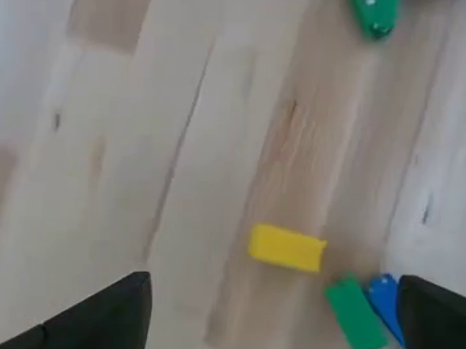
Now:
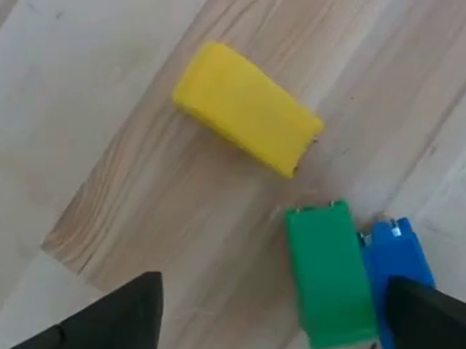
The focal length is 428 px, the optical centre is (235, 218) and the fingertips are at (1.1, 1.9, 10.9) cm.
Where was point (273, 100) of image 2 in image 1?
[297, 241]
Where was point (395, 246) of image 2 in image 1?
[386, 289]
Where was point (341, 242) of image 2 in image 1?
[357, 301]
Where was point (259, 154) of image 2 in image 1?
[298, 267]
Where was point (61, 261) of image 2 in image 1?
[216, 347]
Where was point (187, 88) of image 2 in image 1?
[253, 251]
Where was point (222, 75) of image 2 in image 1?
[268, 239]
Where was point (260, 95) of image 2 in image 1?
[290, 241]
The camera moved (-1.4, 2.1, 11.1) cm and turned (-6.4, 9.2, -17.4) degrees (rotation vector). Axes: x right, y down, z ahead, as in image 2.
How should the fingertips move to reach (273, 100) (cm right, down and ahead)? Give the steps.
Match in image 1: (297, 241)
Lens distortion: small
With the camera's turn undone = (297, 241) rotated by (6.4, -9.2, 17.4) degrees = (226, 201)
Shift in y = 201 - 100 = 101 px
Pixels from centre = 201 - 218 = -17 px
Depth = (focal length * move down - pixels from centre * move ahead) / shift = (428 * 2.1 - (-17) * 11.1) / 101 = (898.8 - (-188.7)) / 101 = 1087.5 / 101 = 10.8 cm
Right of the camera = (x - centre x) * depth / focal length = (273 - 235) * 10.8 / 428 = 1.0 cm
Down from the camera = (y - centre y) * depth / focal length = (100 - 218) * 10.8 / 428 = -3.0 cm
Offset = (right, down, depth) - fingertips = (1.0, -3.0, 10.8) - (1.1, 1.9, 10.9) = (-0.1, -4.9, -0.1) cm
Between the fingers? no
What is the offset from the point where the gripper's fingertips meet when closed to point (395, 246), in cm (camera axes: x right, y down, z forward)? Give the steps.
Match in image 1: (386, 289)
Lens distortion: small
With the camera's turn undone = (386, 289) rotated by (6.4, -9.2, 17.4) degrees = (292, 269)
Shift in x = 292 - 395 = -103 px
Pixels from centre = 292 - 235 = 57 px
Depth = (focal length * move right - pixels from centre * move ahead) / shift = (428 * (-1.4) - 57 * 11.1) / (-103) = (-599.2 - 632.7) / (-103) = -1231.9 / (-103) = 12.0 cm
Right of the camera = (x - centre x) * depth / focal length = (395 - 235) * 12.0 / 428 = 4.5 cm
Down from the camera = (y - centre y) * depth / focal length = (246 - 218) * 12.0 / 428 = 0.8 cm
Offset = (right, down, depth) - fingertips = (4.5, 0.8, 12.0) - (1.1, 1.9, 10.9) = (3.4, -1.1, 1.1) cm
Between the fingers? maybe
